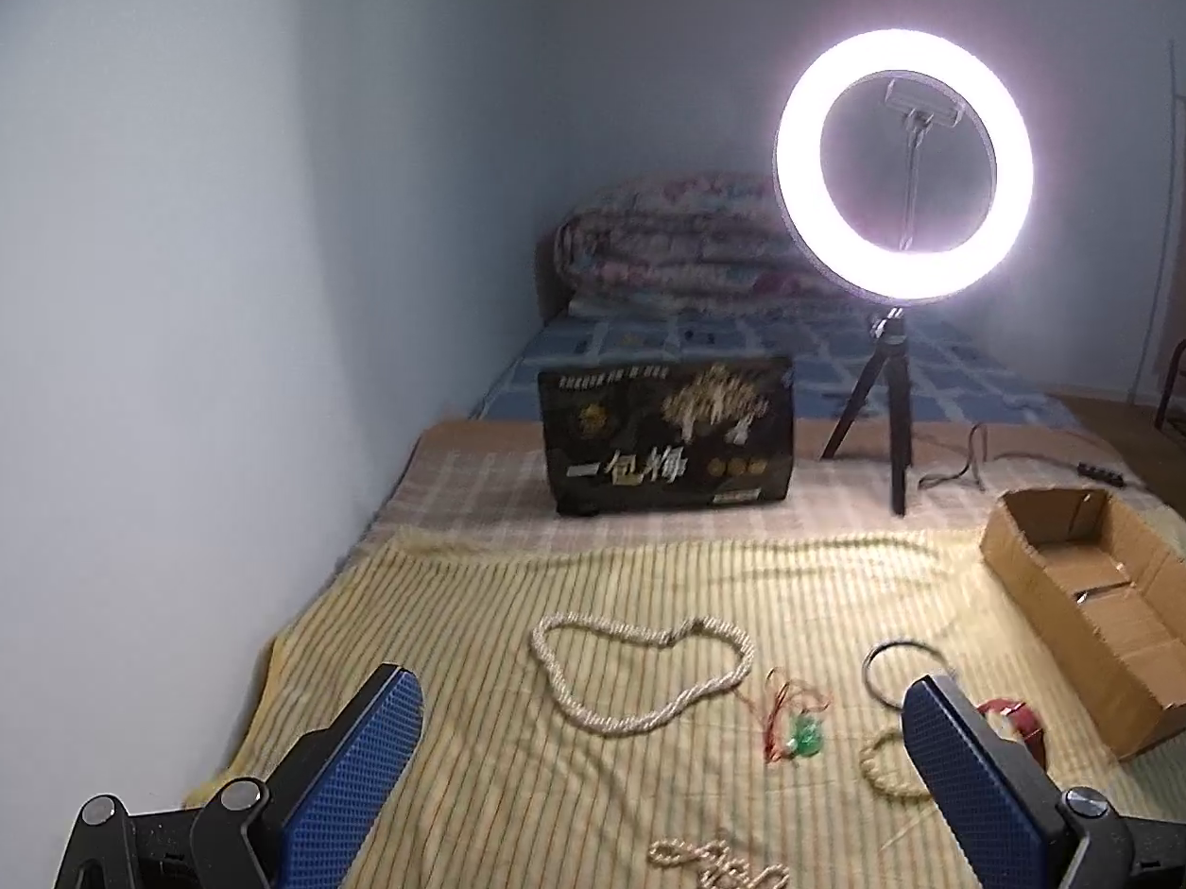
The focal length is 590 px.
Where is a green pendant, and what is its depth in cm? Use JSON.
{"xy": [797, 729], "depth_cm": 35.1}
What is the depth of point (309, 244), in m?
0.417
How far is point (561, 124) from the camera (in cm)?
131.5
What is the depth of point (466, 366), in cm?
83.5
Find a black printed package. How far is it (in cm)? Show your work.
Pixel: (669, 437)
Opposite edges: (543, 442), (794, 425)
Apparent size = sqrt((794 - 543)**2 + (442 - 425)**2) = 252 px
True size ~ 23.8 cm
Depth = focal length * true size / apparent size = 590 * 23.8 / 252 = 55.7 cm
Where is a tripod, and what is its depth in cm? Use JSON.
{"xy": [899, 388], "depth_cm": 54.5}
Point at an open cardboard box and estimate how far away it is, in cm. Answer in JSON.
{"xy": [1117, 611], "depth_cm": 40.1}
